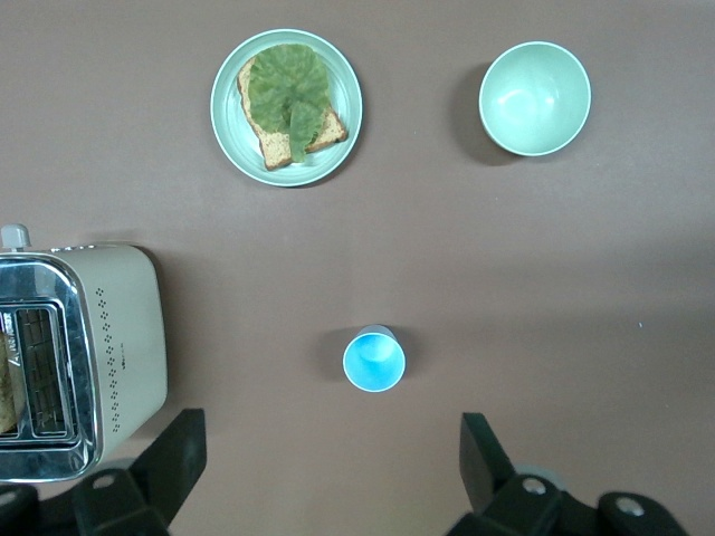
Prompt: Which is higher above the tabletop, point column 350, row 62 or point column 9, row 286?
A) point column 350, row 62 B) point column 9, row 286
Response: B

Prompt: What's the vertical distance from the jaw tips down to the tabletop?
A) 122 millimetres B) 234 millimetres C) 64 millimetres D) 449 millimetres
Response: D

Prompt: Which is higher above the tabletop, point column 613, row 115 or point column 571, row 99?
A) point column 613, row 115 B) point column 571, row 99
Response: B

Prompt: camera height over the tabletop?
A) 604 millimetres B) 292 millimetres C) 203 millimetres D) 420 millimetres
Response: A

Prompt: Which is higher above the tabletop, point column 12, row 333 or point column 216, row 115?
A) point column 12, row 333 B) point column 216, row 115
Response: A

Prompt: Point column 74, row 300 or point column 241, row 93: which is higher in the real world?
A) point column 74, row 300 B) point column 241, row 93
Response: A

